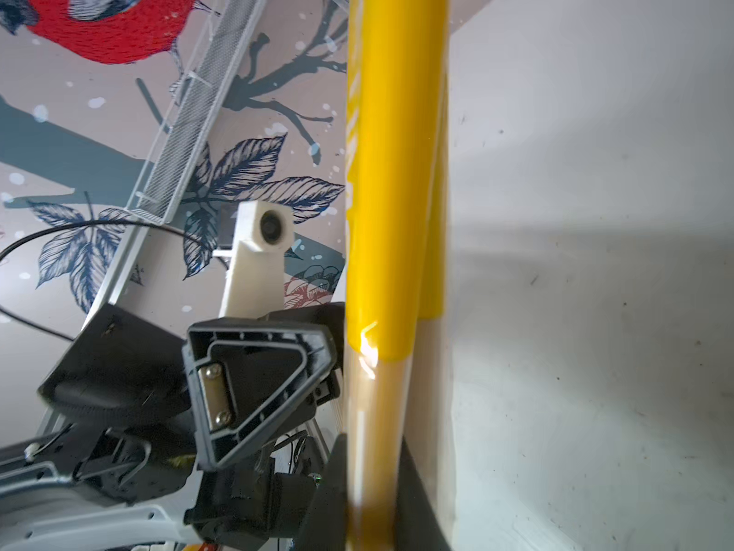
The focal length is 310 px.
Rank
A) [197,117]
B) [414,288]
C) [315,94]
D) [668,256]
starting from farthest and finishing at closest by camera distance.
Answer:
1. [315,94]
2. [197,117]
3. [668,256]
4. [414,288]

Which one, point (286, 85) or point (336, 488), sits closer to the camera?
point (336, 488)

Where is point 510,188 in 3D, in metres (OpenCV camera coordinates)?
(0.149, -0.085, 0.317)

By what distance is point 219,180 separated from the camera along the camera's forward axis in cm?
60.0

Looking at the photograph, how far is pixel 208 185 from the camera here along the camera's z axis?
59.3cm

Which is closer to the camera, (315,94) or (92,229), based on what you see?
(92,229)

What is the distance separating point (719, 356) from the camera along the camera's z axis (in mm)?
154

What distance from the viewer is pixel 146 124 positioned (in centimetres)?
54.3

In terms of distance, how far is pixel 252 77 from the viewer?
59.4cm

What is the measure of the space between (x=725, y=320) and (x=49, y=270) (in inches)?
31.74

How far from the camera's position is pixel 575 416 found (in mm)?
200

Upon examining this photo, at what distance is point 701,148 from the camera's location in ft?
0.619

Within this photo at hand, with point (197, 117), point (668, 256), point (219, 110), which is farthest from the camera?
point (219, 110)

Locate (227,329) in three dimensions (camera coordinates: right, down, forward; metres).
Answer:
(-0.066, 0.024, 0.148)

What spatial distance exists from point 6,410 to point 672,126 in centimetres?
92.8

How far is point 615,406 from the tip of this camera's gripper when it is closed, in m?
0.174

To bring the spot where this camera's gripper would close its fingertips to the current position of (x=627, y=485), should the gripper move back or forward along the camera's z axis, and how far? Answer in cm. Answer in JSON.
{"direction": "forward", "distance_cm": 7.3}

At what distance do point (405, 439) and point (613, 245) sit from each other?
0.216 metres

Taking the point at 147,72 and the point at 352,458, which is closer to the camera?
the point at 352,458

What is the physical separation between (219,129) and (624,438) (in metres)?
0.687

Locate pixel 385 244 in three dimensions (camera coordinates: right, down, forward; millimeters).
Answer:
(4, -6, 60)

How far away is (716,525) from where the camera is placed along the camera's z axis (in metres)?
0.139

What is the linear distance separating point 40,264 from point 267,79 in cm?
49.7

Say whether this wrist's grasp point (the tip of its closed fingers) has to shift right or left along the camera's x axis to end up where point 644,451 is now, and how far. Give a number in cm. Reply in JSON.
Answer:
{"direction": "right", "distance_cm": 15.0}

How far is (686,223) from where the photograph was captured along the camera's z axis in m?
0.183

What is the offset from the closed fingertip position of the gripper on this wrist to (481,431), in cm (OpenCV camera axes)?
(9.4, 7.0, 15.8)

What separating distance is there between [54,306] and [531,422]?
28.52 inches
